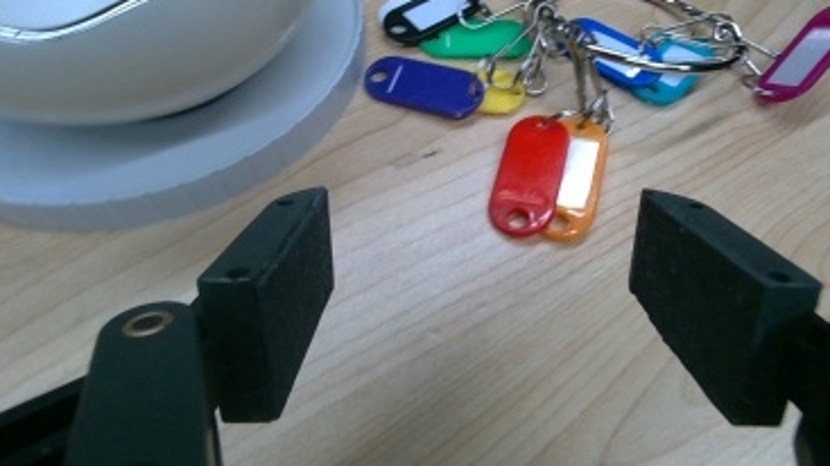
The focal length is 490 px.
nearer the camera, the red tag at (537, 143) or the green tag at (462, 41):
the red tag
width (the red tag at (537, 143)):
2.0cm
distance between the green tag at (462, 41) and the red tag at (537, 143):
6.2cm
